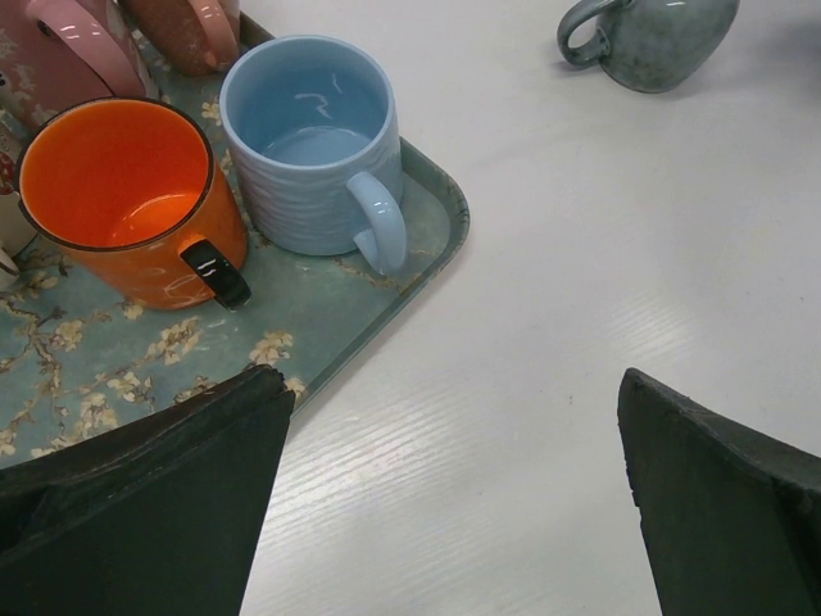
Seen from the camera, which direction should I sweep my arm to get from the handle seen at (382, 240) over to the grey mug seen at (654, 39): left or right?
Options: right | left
right
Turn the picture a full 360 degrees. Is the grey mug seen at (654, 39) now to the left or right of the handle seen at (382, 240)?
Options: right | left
right
